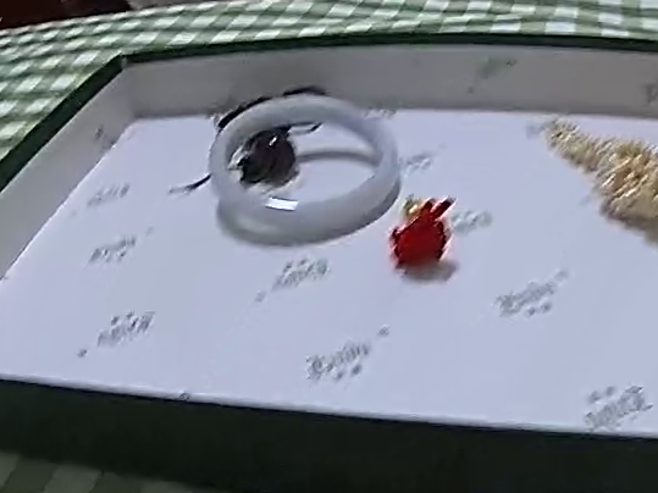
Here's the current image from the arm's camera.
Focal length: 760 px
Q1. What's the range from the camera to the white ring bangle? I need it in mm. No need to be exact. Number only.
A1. 254

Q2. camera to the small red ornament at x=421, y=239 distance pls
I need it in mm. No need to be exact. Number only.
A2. 233

